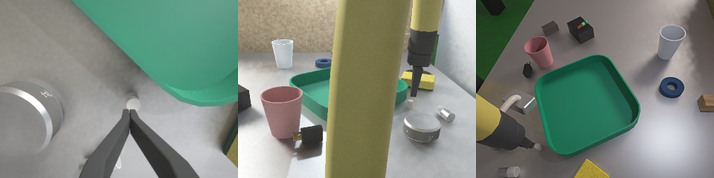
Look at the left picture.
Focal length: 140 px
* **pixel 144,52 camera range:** 5.9in
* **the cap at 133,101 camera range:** 5.8in
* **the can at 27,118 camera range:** 5.5in
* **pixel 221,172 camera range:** 8.0in
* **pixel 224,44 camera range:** 5.8in
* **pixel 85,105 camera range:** 6.8in
